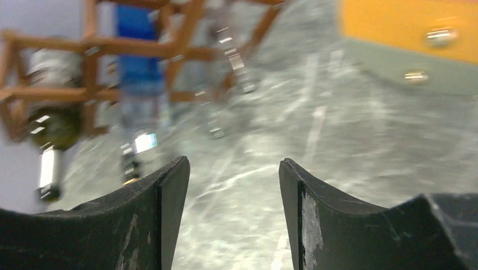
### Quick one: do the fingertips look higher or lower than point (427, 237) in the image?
higher

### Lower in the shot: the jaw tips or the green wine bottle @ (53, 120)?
the jaw tips

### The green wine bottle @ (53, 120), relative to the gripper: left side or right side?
left

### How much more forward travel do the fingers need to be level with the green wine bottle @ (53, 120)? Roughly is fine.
169 millimeters

